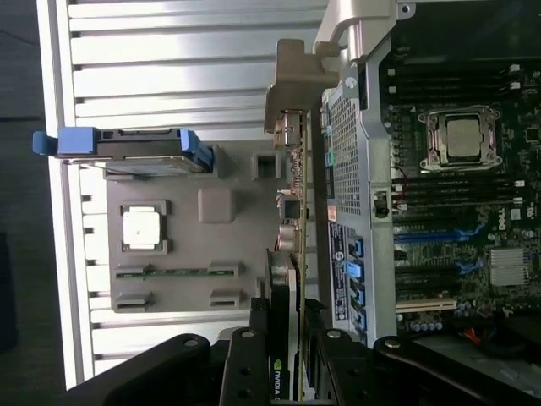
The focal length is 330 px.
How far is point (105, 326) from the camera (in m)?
0.417
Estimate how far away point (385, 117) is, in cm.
39.5
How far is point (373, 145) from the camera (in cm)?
24.7
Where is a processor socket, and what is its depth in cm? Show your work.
Position in the image: (461, 137)
Opposite edges: (428, 140), (495, 137)
Size in the image = sqrt((495 - 428)^2 + (140 - 137)^2) = 67 px
True size: about 8.2 cm
Distance from the camera = focal length * true size / size in the image = 330 * 8.2 / 67 = 40.4 cm
